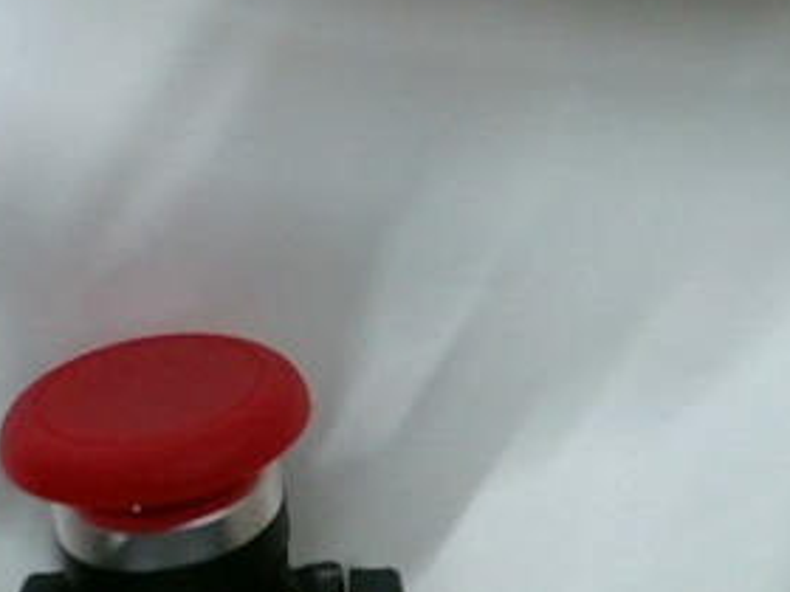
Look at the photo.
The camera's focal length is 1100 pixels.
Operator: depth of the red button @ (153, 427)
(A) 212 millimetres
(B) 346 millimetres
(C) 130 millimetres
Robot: C
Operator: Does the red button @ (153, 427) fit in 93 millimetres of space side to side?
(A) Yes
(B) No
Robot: A
